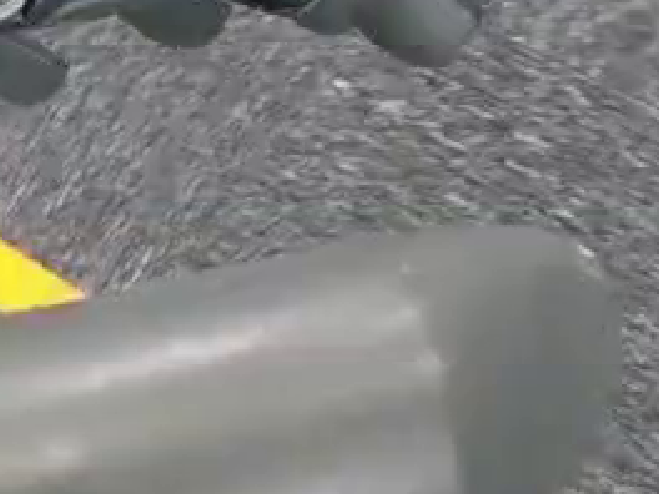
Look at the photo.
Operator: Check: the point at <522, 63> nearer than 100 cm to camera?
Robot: yep
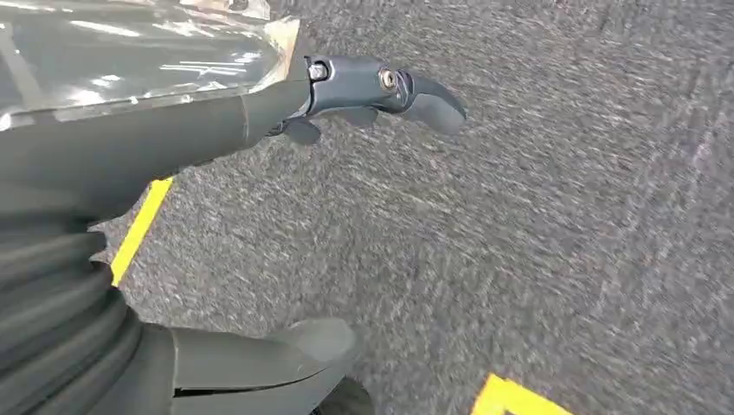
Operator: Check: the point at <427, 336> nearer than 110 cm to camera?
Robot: yep
